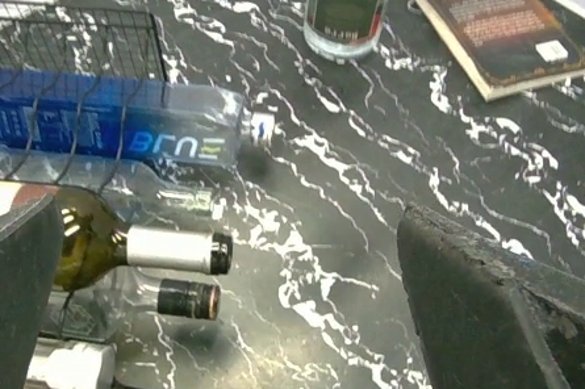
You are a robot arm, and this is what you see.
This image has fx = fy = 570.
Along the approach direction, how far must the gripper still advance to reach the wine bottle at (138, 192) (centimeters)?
It's 21.6 centimeters.
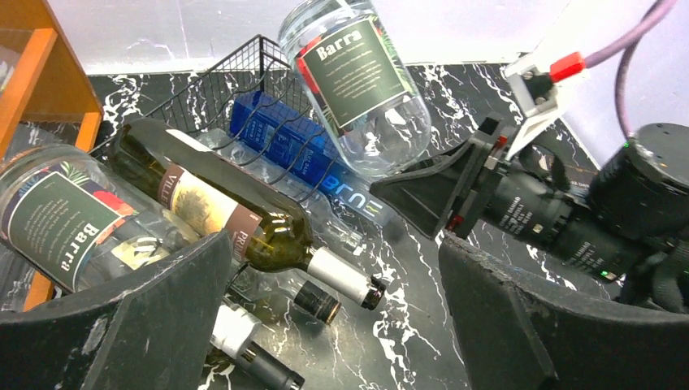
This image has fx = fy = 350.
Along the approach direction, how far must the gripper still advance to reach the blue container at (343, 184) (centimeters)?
It's 26.7 centimeters.
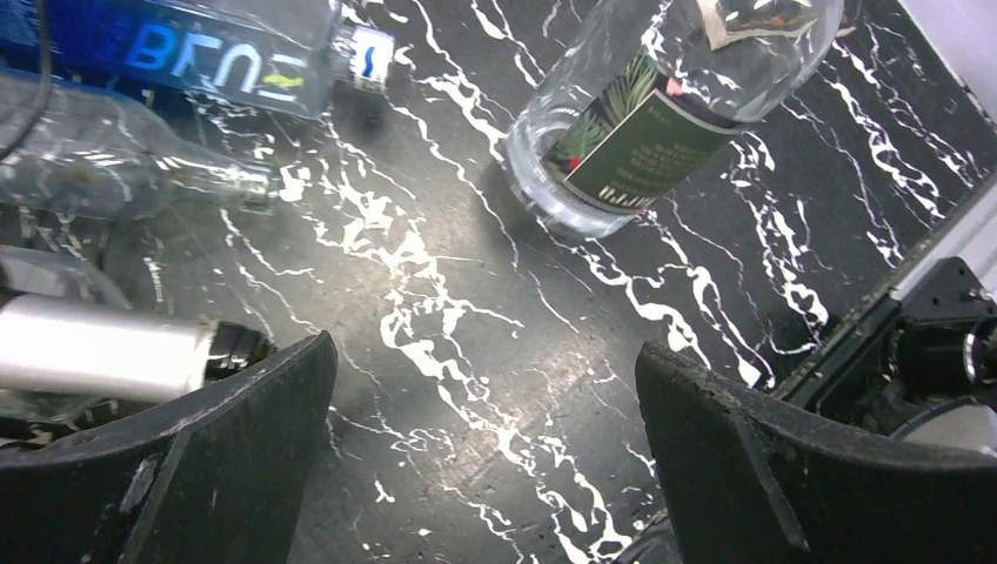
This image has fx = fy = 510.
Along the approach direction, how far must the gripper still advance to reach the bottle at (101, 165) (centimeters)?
It's 11.6 centimeters.
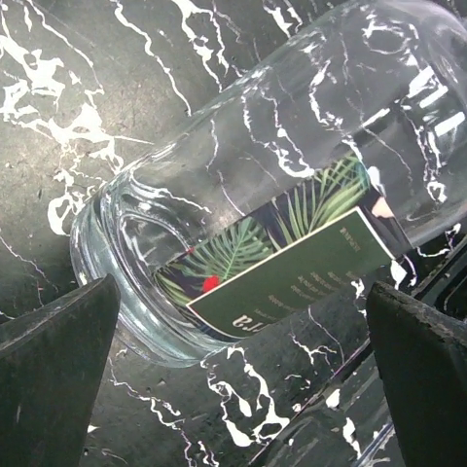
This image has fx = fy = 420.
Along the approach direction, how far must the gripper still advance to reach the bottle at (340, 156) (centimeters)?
It's 2.0 centimeters.
